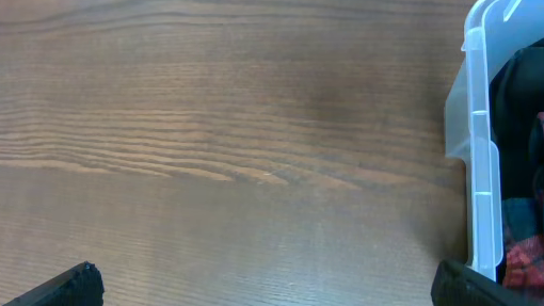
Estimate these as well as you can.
Distance of the surface at [44, 11] from the lens in cm? Round it.
Estimated at 51 cm.
Quick one: the surface at [128, 78] or the surface at [479, 155], which is farther out from the camera?
Probably the surface at [128, 78].
Identify the one closer to the camera: the surface at [475, 60] or the surface at [363, 22].
Should be the surface at [475, 60].
Estimate the true distance between the surface at [123, 67] and the surface at [475, 60]. Use cm. Round it.
Around 40 cm.
Find out if the surface at [50, 63] is farther than 100 cm from the camera
Nope
How far is the surface at [123, 67] from where the picture was taken in cm? Round it.
45 cm.
